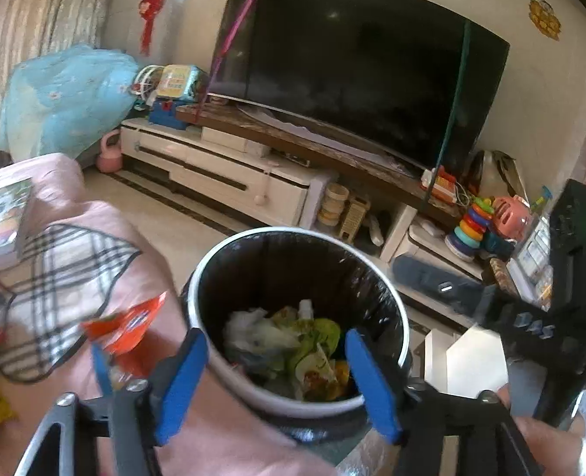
Find the distance between the point at (449, 202) and the camera. Roughly is fine. 0.87 m.
Which of the two, the point at (287, 216) or the orange wrapper, is further from the camera? The point at (287, 216).
How far away does the point at (216, 211) sit from the point where this was shot? Roughly is fine. 1.22 m.
Which is farther from the spot the photo was taken from, the point at (126, 223) or the white cabinet near (230, 174)? The white cabinet near (230, 174).
How far away from the viewer does the TV near (360, 66) sit? Roughly is fine. 0.89 m.
Work out how far the round white trash bin near (397, 313) is from the camera's viewpoint. Roughly is fine. 0.24 m.
